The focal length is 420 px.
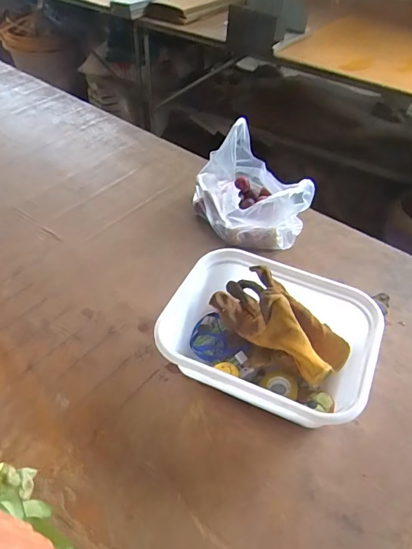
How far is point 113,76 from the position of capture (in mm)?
2272

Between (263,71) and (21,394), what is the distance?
2.23m

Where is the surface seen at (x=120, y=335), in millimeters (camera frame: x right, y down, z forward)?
(-142, 101, 699)

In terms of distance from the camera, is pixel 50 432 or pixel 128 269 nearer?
pixel 50 432

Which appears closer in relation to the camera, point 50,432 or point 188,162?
point 50,432

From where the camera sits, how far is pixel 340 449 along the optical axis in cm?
57.1

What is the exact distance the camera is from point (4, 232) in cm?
87.3

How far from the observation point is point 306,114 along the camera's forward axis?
194.6 centimetres

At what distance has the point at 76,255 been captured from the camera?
0.84 meters

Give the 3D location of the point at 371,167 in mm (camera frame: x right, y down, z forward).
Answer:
(744, -482, 1886)

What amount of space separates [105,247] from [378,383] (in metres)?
0.56

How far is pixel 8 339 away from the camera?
27.37 inches

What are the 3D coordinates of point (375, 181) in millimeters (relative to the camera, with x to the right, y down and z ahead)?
(766, -420, 1894)

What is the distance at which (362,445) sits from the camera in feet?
1.89

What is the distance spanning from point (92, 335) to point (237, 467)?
31.2 centimetres

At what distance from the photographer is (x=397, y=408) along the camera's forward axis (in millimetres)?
614

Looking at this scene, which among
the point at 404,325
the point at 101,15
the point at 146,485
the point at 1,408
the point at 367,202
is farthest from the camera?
the point at 101,15

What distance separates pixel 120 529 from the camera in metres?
0.50

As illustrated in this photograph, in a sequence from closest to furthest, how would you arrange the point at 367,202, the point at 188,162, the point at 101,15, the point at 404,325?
1. the point at 404,325
2. the point at 188,162
3. the point at 367,202
4. the point at 101,15

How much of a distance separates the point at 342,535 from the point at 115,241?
24.88 inches

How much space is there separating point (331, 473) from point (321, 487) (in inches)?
0.94

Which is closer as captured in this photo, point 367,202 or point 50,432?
point 50,432

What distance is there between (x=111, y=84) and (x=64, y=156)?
147.7cm
